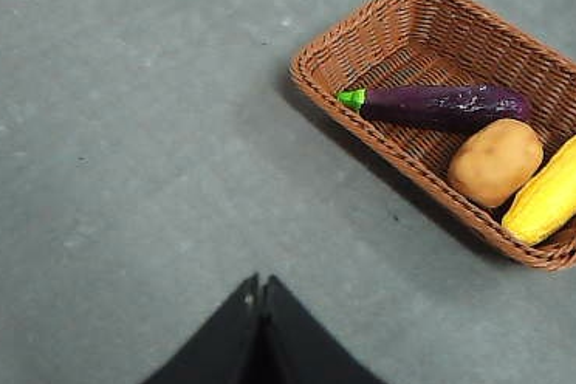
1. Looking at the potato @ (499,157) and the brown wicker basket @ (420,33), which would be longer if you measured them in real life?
The brown wicker basket.
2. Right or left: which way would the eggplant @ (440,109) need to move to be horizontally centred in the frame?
Left.
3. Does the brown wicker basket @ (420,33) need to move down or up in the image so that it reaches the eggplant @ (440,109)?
Down.
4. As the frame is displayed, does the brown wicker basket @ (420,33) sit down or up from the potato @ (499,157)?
Up.
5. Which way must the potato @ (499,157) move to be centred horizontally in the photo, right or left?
Left.
